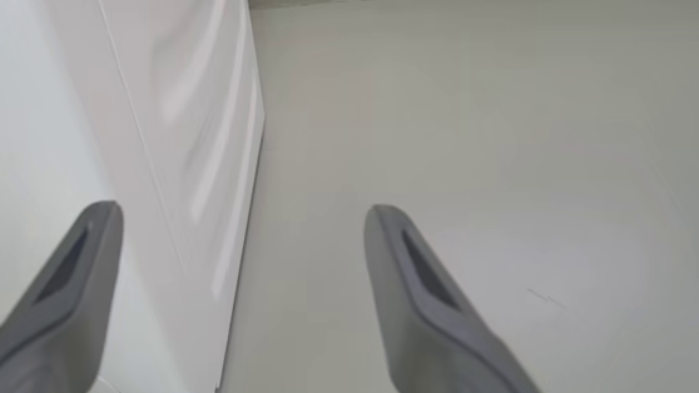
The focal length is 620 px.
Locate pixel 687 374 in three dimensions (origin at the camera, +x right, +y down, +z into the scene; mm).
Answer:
(227, 119, 483)

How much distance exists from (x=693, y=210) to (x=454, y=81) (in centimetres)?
26.4

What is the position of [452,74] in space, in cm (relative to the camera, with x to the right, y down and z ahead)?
(11.9, -14.3, 74.4)

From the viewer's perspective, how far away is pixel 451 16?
0.833 metres

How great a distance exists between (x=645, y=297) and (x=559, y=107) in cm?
23.5

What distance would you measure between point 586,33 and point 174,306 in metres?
0.631

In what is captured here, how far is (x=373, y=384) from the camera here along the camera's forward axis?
1.573ft

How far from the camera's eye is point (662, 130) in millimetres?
659

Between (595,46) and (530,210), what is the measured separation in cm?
27.9

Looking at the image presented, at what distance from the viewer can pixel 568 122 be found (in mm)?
676

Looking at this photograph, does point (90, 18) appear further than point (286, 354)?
No

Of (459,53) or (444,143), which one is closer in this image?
(444,143)

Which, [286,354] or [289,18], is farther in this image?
[289,18]

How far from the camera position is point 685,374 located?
0.483m

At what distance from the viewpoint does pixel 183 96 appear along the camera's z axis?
370mm

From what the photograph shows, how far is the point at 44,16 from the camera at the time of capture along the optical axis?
0.666 ft

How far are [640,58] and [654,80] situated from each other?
0.041 meters

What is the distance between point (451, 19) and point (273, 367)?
1.746 feet

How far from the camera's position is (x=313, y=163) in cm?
64.8

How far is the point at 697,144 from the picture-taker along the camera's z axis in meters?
0.644

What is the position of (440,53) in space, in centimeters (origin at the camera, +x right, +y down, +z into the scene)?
(11.1, -17.6, 77.5)

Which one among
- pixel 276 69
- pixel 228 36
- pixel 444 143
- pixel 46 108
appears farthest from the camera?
pixel 276 69

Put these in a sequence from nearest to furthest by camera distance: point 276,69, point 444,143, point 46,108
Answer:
point 46,108, point 444,143, point 276,69
